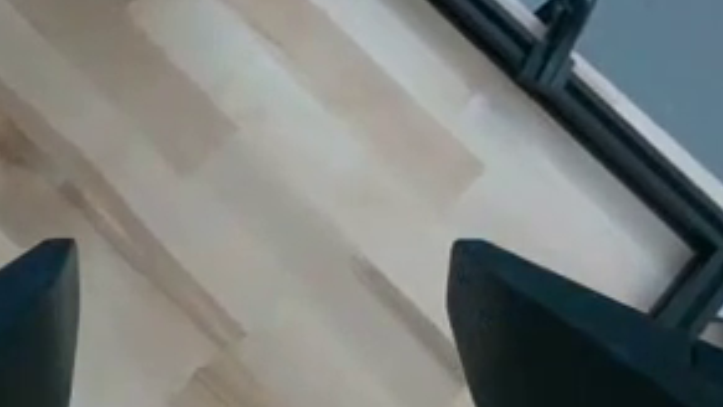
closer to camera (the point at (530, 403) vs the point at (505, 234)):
The point at (530, 403).
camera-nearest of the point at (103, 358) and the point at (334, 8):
The point at (103, 358).
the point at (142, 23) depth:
44.6 cm.
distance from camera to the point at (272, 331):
43.0 cm.
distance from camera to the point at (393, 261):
45.7 cm.
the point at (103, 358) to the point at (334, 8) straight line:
24.0 cm.
